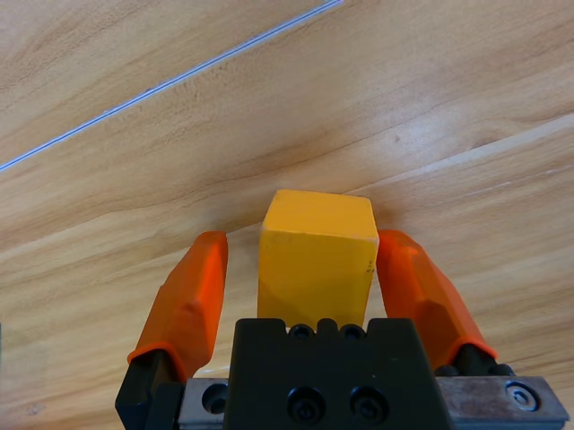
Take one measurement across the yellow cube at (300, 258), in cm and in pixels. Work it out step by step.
True size: about 3.7 cm
Edge pixels: (259, 255), (374, 265)
Apparent size = sqrt((374 - 259)^2 + (265 - 255)^2) = 115 px
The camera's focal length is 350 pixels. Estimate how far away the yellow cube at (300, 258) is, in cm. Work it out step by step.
Distance = focal length * true size / apparent size = 350 * 3.7 / 115 = 11.3 cm
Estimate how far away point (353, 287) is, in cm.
11.6
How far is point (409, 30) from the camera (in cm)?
11.9
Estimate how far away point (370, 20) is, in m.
0.119
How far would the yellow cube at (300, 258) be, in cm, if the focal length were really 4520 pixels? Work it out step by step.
Distance = focal length * true size / apparent size = 4520 * 3.7 / 115 = 145.4 cm
